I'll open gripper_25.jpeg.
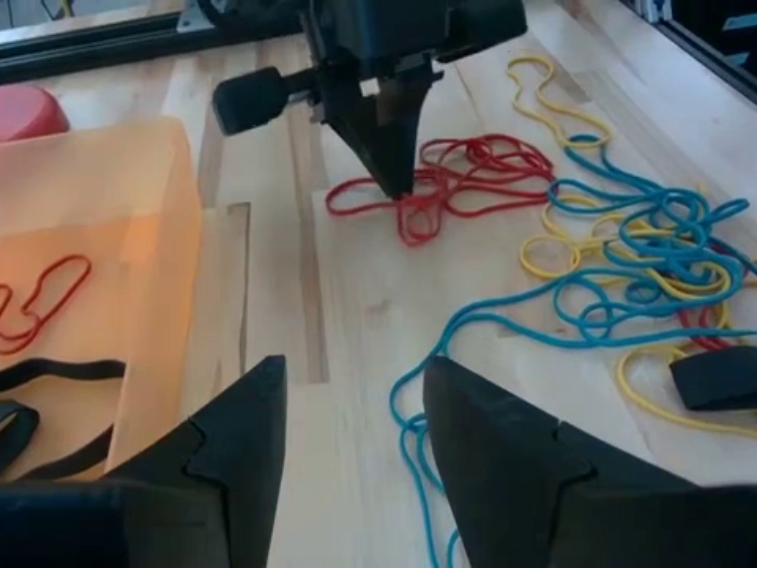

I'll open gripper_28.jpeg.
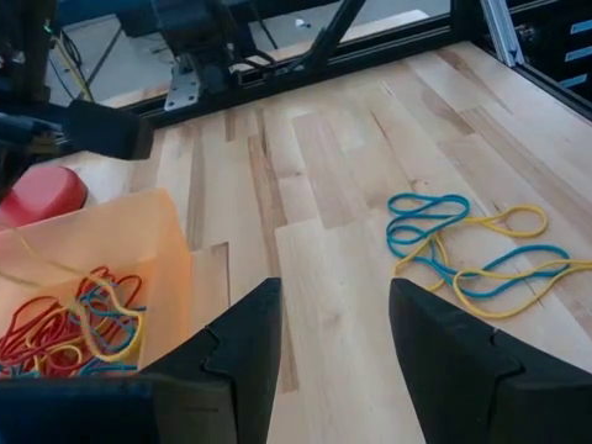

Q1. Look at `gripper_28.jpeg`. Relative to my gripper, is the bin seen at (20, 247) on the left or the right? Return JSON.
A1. {"value": "left"}

